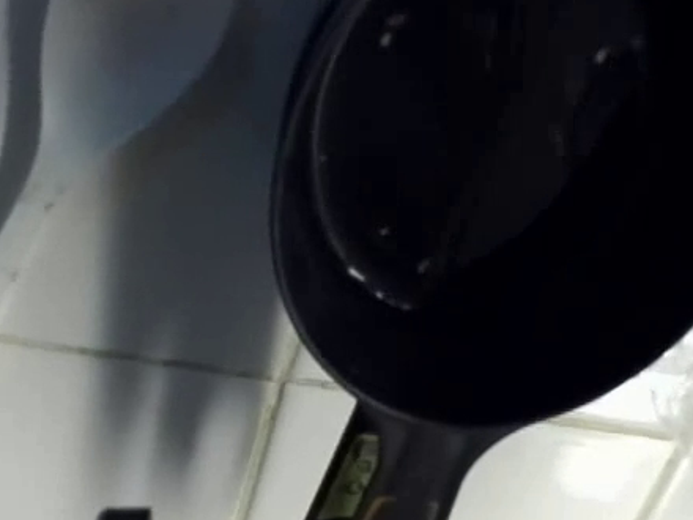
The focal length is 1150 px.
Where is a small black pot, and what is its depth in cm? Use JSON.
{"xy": [550, 85], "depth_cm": 24.3}
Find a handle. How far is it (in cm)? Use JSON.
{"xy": [403, 460], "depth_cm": 23.2}
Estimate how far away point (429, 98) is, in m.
0.24
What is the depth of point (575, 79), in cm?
24.2
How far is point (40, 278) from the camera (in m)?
0.26
